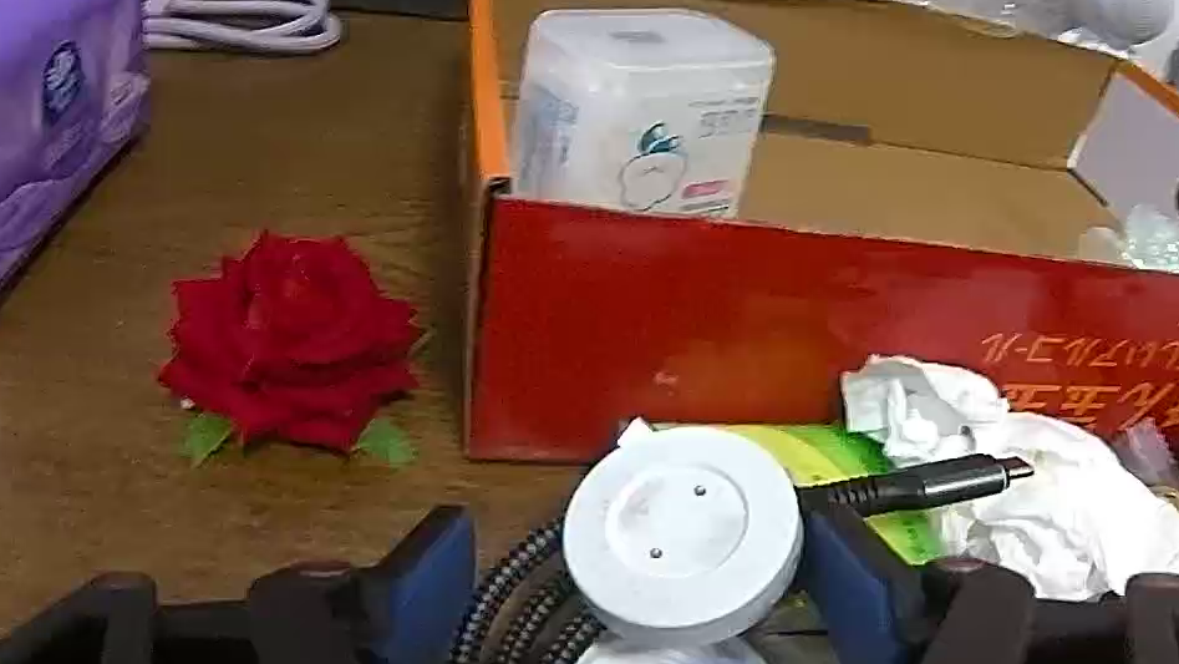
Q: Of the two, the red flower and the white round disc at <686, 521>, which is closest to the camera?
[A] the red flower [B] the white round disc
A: B
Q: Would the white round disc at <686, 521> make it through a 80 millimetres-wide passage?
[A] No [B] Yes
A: B
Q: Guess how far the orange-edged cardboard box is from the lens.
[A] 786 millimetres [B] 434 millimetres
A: B
